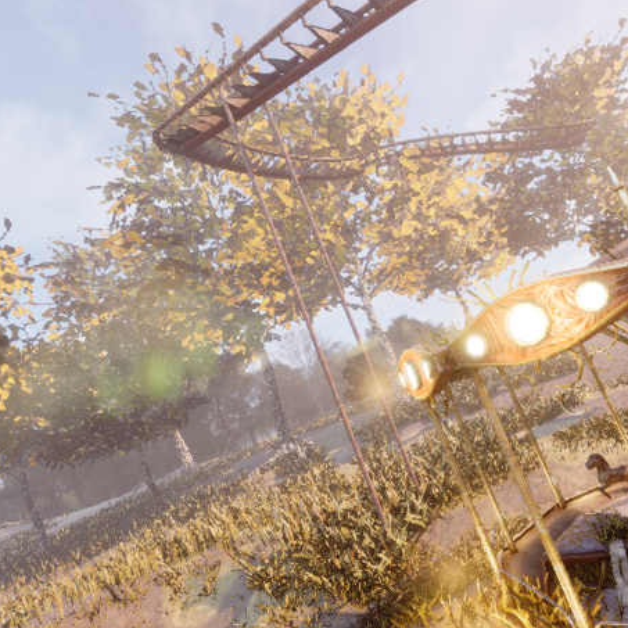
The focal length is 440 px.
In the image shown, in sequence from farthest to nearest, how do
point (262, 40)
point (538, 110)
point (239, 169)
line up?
point (538, 110), point (239, 169), point (262, 40)

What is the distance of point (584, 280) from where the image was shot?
351 cm

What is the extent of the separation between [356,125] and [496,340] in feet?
153

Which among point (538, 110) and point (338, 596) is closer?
point (338, 596)

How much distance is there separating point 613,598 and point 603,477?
3.26 m

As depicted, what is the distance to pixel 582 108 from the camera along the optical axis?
33.5 m

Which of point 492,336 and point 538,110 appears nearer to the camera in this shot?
point 492,336

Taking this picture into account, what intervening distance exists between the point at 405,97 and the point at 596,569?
168ft

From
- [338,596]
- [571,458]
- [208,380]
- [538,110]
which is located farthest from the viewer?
[208,380]

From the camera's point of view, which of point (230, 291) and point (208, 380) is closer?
point (230, 291)

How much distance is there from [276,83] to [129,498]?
2062 inches

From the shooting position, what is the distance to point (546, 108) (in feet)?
104

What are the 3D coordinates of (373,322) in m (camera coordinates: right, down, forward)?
(5.96, 1.01, 44.15)

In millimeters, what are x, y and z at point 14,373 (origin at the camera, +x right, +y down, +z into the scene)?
(-29691, 6097, 44009)

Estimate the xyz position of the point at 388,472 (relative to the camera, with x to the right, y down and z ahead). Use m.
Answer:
(3.06, 6.49, 17.53)

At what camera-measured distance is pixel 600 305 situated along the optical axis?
3399mm

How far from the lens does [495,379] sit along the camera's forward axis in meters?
35.5

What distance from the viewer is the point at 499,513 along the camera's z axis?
25.2 ft

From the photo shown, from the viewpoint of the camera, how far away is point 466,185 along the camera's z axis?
4495cm

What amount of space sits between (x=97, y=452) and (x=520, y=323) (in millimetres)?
48047

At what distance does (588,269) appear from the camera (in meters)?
3.48

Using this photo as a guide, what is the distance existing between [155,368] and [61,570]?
18450 millimetres

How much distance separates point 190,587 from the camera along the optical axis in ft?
53.1
